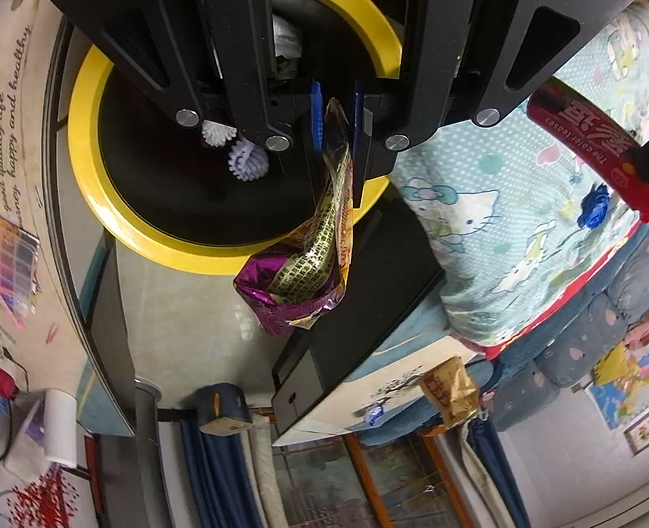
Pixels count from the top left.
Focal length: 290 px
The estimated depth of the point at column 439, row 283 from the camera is 58.0 cm.
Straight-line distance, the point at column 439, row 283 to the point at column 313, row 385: 67.1 cm.
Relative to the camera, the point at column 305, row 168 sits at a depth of 8.8 cm.
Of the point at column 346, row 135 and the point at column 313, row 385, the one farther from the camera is the point at column 313, row 385.
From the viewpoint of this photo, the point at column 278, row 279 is 7.9 cm away.
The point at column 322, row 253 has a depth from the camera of 7.8 cm.
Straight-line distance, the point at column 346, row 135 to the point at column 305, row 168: 1.7 cm.
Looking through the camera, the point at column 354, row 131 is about 7.4 cm away.
